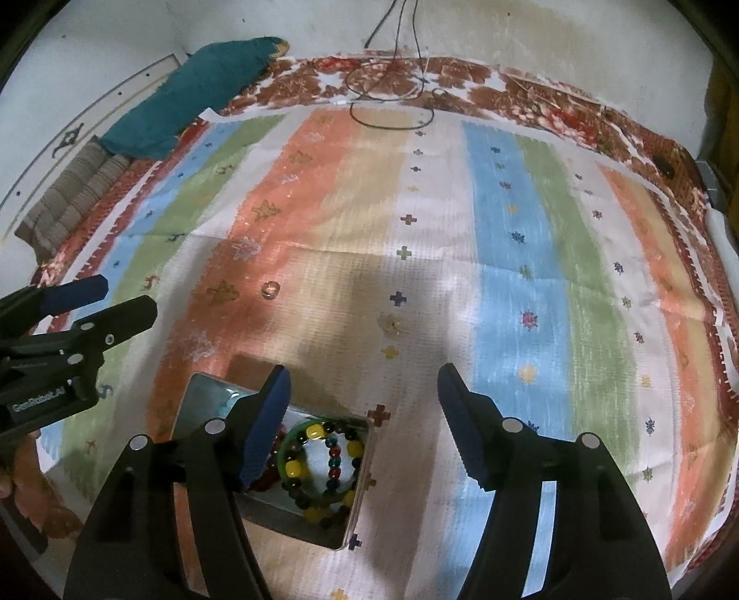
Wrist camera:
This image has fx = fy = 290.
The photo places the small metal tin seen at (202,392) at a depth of 7 inches.
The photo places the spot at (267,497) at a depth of 7 inches.
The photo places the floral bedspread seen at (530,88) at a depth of 21 inches.
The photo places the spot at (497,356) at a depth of 10 inches.
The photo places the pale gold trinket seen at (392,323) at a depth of 11 inches.
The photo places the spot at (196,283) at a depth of 12 inches.
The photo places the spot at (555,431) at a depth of 8 inches.
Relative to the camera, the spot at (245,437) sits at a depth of 3 inches.
